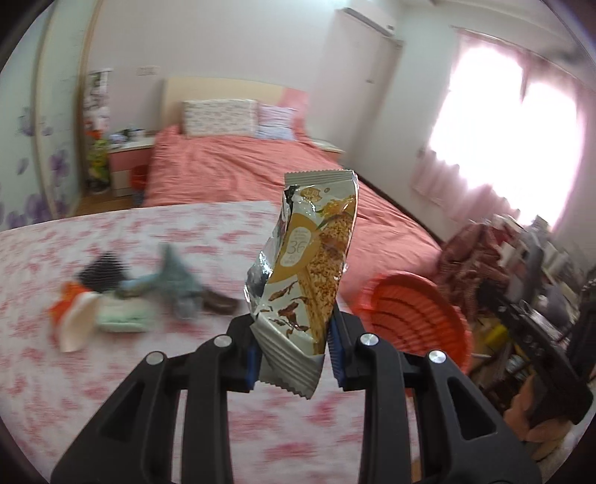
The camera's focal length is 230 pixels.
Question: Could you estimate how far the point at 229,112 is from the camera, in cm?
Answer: 172.3 cm

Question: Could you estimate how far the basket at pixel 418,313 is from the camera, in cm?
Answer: 47.9 cm

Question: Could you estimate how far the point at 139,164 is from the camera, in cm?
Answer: 146.8 cm

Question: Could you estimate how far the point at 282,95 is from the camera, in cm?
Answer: 198.7 cm

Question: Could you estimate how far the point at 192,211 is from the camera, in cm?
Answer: 44.8 cm

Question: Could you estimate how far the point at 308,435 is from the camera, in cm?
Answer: 18.7 cm

